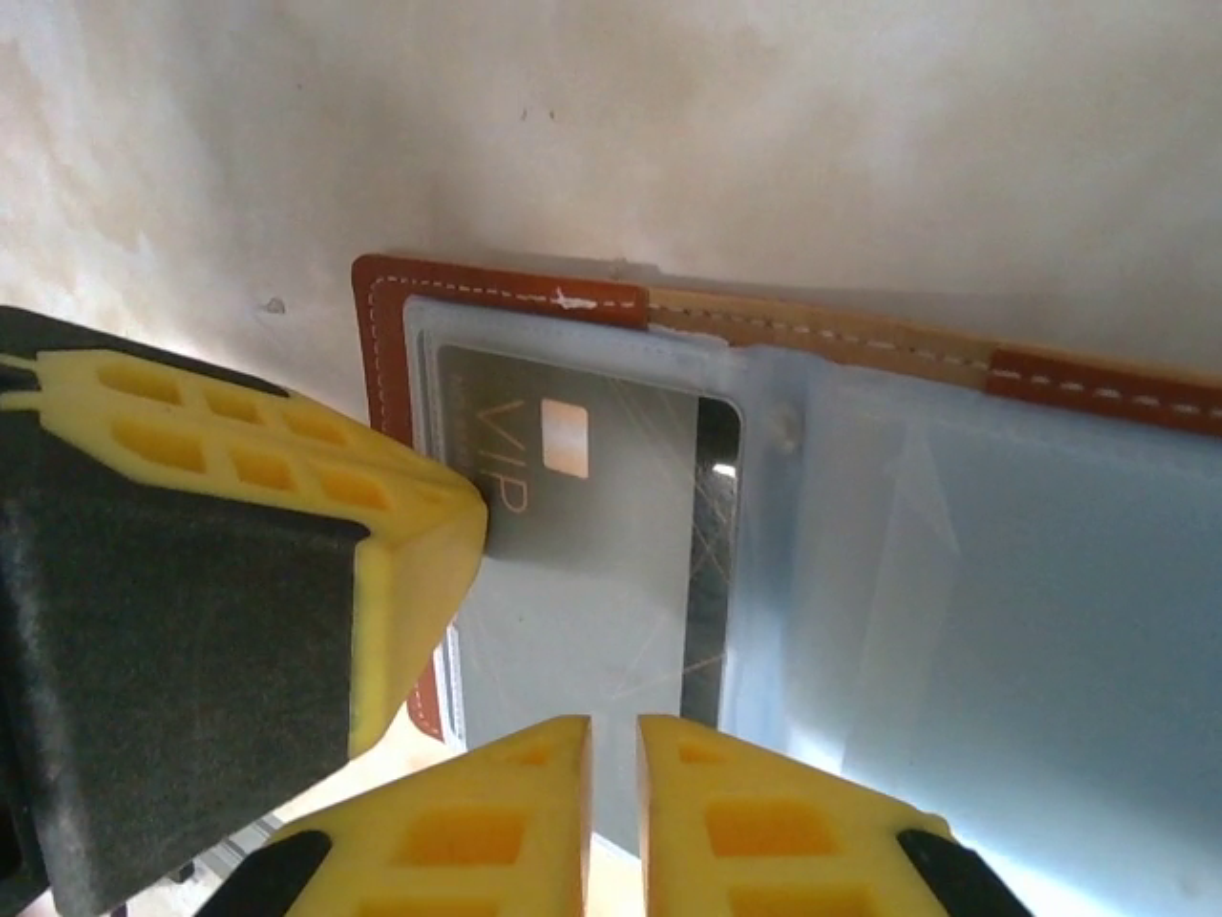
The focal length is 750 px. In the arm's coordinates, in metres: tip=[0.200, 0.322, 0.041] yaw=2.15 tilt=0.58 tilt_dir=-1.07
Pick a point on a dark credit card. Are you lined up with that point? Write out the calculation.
Dark credit card: at (573, 459)
Going straight down, the gripper lands at: (696, 657)
Error right in the picture ≈ -0.022 m
Error up in the picture ≈ 0.026 m
Picture right, in the arm's axes = (cos(yaw), sin(yaw)) = (cos(2.15), sin(2.15)) = (-0.547, 0.837)
Picture up, in the arm's axes = (-sin(yaw), cos(yaw)) = (-0.837, -0.547)
Move = error right × picture right + error up × picture up = -0.022 × (-0.547, 0.837) + 0.026 × (-0.837, -0.547) = (-0.010, -0.033) m
New position = tip + move = (0.200, 0.322) + (-0.010, -0.033) = (0.190, 0.289) m
Distance to move = √((-0.010)² + (-0.033)²) = 0.034 m
Lined up (within 0.02 m)? 0.034 ≥ 0.02, so no
